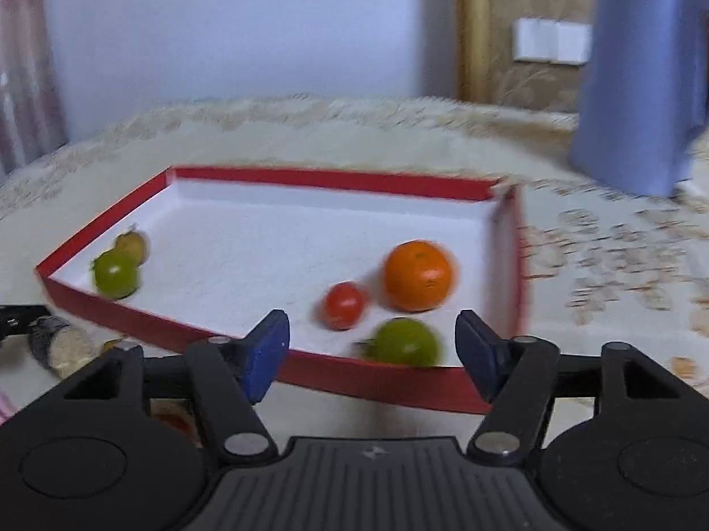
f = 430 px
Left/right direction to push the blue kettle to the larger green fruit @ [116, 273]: left.
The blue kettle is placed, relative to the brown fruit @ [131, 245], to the right in this shot.
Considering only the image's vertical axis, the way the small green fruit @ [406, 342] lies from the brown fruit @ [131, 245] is down.
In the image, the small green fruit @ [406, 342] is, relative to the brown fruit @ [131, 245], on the right.
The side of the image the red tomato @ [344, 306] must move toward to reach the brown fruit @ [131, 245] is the left.
